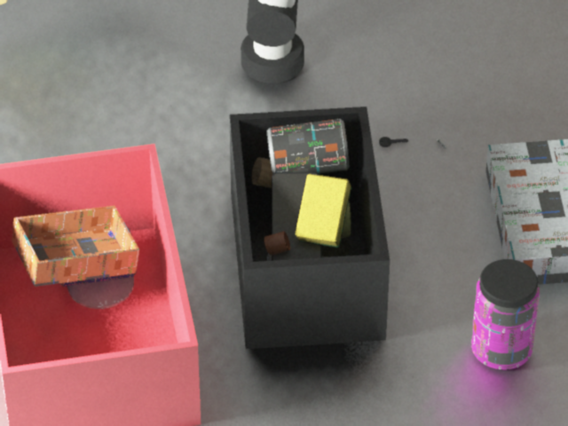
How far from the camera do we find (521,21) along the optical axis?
392.2 centimetres

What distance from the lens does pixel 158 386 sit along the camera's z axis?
10.799ft

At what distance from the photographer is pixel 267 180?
3551 mm

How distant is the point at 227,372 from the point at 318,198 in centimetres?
27.5

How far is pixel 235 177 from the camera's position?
345.4 centimetres

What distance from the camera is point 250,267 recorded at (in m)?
3.338

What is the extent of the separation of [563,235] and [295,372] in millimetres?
441

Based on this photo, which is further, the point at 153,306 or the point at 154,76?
the point at 154,76

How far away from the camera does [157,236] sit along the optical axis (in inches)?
140.44

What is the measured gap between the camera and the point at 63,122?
3.768m

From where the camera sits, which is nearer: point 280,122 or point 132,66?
point 280,122

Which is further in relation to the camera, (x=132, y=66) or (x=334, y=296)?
(x=132, y=66)

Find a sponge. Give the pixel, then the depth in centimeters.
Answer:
[323, 210], 343.3 centimeters

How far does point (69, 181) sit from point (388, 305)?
49.0 centimetres

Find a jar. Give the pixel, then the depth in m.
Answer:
(505, 314), 3.342 m

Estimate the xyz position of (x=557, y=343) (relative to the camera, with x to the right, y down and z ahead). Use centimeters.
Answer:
(38.8, 18.5, 346.7)

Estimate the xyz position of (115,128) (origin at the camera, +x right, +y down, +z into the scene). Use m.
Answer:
(-0.258, -0.130, 3.759)

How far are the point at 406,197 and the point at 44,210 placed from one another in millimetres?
543

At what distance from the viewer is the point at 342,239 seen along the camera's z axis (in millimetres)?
3599
